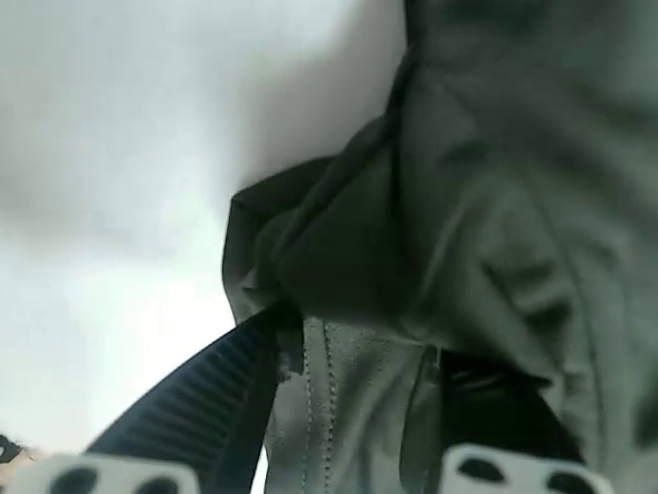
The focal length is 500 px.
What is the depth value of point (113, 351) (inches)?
Point (113, 351) sits about 5 in away.
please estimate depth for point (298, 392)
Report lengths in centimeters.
Somewhere near 13 cm.
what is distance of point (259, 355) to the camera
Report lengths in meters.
That's 0.11 m.
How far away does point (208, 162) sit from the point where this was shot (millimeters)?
Around 102 mm.
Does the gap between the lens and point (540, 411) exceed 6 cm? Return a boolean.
True
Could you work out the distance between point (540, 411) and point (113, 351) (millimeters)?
They're about 100 mm apart.
